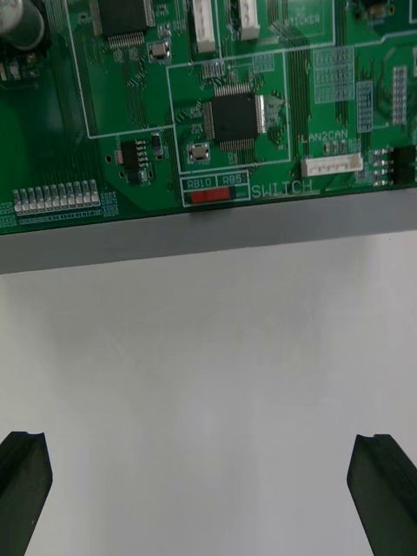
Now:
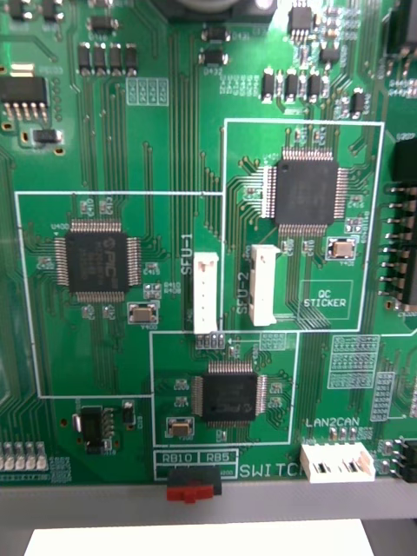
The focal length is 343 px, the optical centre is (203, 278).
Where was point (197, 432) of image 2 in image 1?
[212, 156]
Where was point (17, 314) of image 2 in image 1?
[68, 65]
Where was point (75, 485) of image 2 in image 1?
[121, 217]
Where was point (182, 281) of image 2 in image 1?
[186, 17]
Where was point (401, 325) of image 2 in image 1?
[371, 33]
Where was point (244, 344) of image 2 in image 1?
[240, 68]
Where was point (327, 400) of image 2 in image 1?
[316, 114]
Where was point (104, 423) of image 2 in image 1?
[139, 154]
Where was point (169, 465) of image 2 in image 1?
[194, 190]
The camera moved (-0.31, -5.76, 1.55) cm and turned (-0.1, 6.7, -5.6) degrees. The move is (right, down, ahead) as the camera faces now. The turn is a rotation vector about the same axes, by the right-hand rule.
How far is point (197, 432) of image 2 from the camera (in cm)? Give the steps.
Same point in image 1: (212, 156)
Lens distortion: small
With the camera's turn undone = (212, 156) rotated by (0.1, -6.7, 5.6) degrees = (184, 155)
Parallax in y = 155 - 432 = -277 px
Pixels from centre = 155 - 278 = -123 px
Depth = (focal length * move down - pixels from centre * move ahead) / parallax = (343 * (-5.76) - (-123) * 1.55) / (-277) = (-1975.68 - (-190.65)) / (-277) = -1785.03 / (-277) = 6.4 cm
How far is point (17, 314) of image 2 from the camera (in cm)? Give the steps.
Same point in image 1: (68, 65)
Lens distortion: small
With the camera's turn undone = (68, 65) rotated by (0.1, -6.7, 5.6) degrees = (42, 38)
Parallax in y = 38 - 314 = -276 px
Pixels from centre = 38 - 278 = -240 px
Depth = (focal length * move down - pixels from centre * move ahead) / parallax = (343 * (-5.76) - (-240) * 1.55) / (-276) = (-1975.68 - (-372)) / (-276) = -1603.68 / (-276) = 5.8 cm
